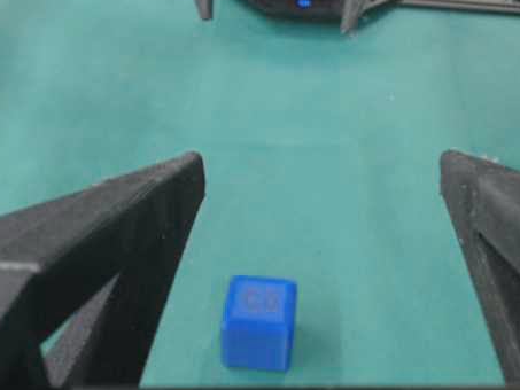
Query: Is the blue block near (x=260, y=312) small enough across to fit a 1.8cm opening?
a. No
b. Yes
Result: a. No
